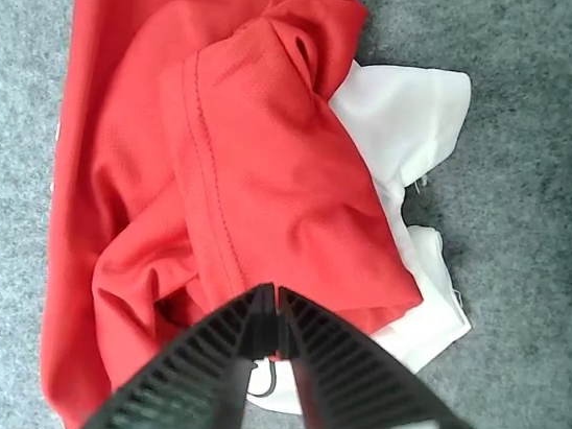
Operator: Please give distance of the point at (260, 333) from the point at (190, 200). (Unit: centimeters) No need to be exact. Just the number.
Robot: 8
Operator: Please give distance of the point at (314, 395) from the white shirt near (411, 122). (Unit: centimeters) No need to be exact. Just the number.
Robot: 15
Operator: Please give distance of the point at (193, 134) from the point at (214, 185). (Unit: centimeters) No need to be exact. Just the number.
Robot: 2
